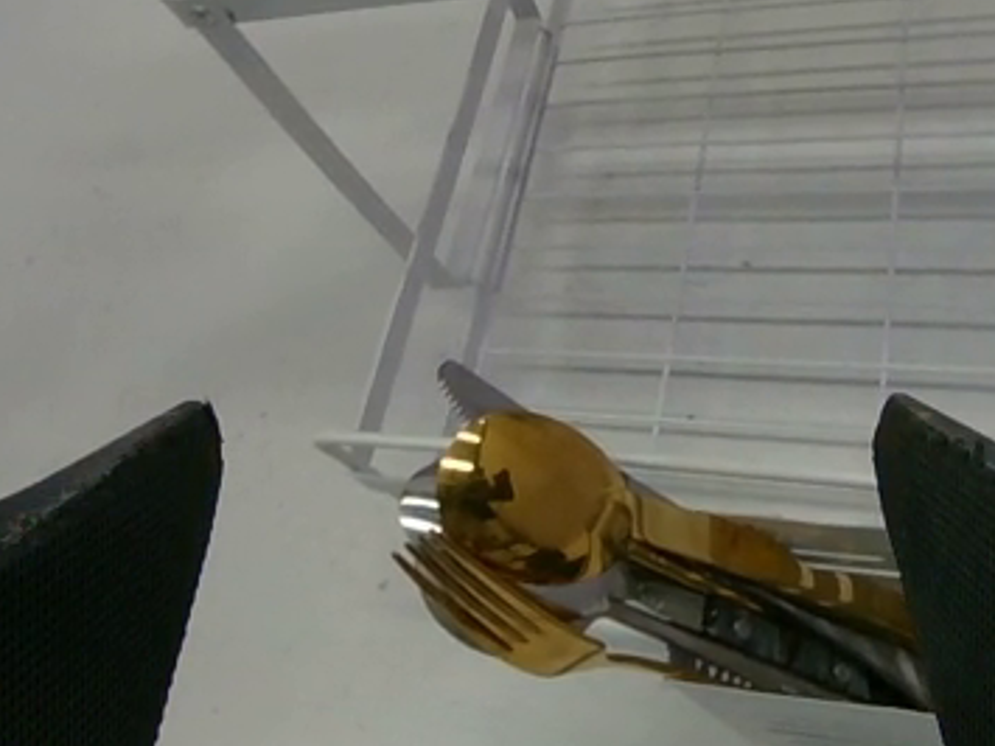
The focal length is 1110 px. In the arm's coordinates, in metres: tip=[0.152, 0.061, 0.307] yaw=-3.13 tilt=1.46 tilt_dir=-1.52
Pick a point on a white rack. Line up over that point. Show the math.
White rack: at (794, 155)
Going straight down, the gripper lands at: (823, 697)
Error right in the picture ≈ 0.003 m
Error up in the picture ≈ 0.262 m
Picture right, in the arm's axes = (cos(yaw), sin(yaw)) = (cos(-3.13), sin(-3.13)) = (-1.000, -0.012)
Picture up, in the arm's axes = (-sin(yaw), cos(yaw)) = (0.012, -1.000)
Move = error right * picture right + error up * picture up = 0.003 * (-1.000, -0.012) + 0.262 * (0.012, -1.000) = (0.000, -0.262) m
New position = tip + move = (0.152, 0.061) + (0.000, -0.262) = (0.152, -0.201) m
Distance to move = sqrt(0.000^2 + (-0.262)^2) = 0.262 m
Lined up already (within 0.02 m)? 0.262 >= 0.02, so no
